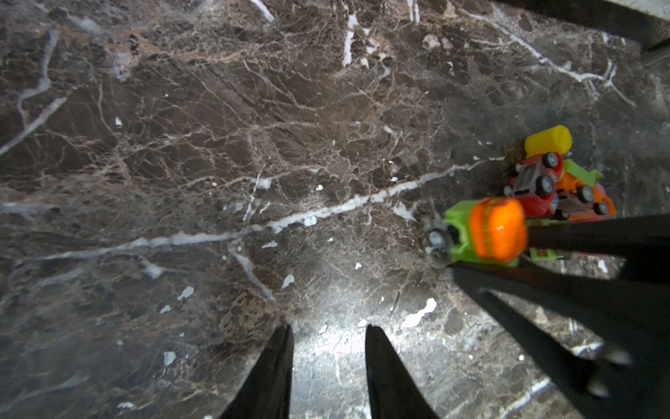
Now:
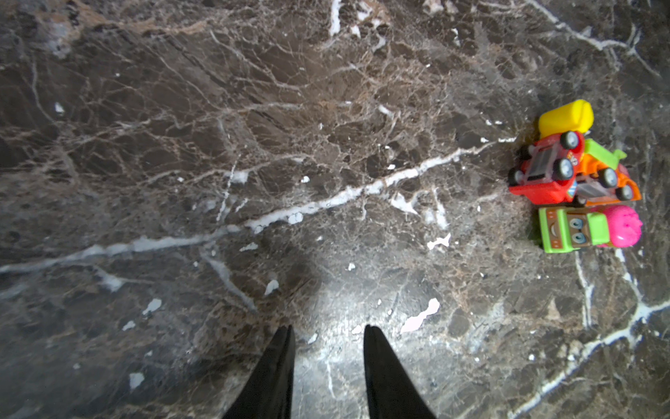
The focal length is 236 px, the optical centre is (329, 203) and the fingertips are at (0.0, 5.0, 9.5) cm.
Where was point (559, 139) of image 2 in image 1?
[541, 159]
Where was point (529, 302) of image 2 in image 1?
[518, 306]
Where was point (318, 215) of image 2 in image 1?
[330, 219]
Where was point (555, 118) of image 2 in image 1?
[538, 141]
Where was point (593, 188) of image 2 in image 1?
[573, 203]
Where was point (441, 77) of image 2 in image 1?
[438, 103]
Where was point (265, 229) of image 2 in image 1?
[283, 230]
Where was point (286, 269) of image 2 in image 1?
[301, 266]
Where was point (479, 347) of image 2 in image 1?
[473, 345]
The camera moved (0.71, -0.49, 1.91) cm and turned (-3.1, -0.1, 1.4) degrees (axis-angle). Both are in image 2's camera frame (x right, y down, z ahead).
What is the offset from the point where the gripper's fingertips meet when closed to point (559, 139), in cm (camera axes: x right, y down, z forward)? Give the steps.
Match in image 1: (541, 159)
Lens distortion: small
Corrected for the turn = (541, 159) rotated by (3.1, 0.1, -1.4) degrees = (543, 140)
Disparity in x = 543 - 559 = -16 px
Pixels from centre = 543 - 329 = 214 px
Depth = (focal length * move right - pixels from centre * move ahead) / disparity = (236 * 0.71 - 214 * 1.91) / (-16) = (167.56 - 408.74) / (-16) = -241.18 / (-16) = 15.1 cm
Right of the camera ~ 14.8 cm
Down from the camera ~ -3.8 cm
From the fingertips = (right, down, depth) - fingertips = (14.8, -3.8, 15.1) - (0.0, 5.0, 9.5) = (14.8, -8.8, 5.6) cm
If I closed now, would that point be between the fingertips? no
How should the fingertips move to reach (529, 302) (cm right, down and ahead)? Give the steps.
Match in image 1: (518, 306)
Lens distortion: small, but non-square pixels can throw off triangulation
Estimated depth ~ 16.9 cm
Right of the camera ~ 14.4 cm
Down from the camera ~ 6.7 cm
From the fingertips = (right, down, depth) - fingertips = (14.4, 6.7, 16.9) - (0.0, 5.0, 9.5) = (14.4, 1.7, 7.4) cm
If I closed now, would that point be between the fingertips? no
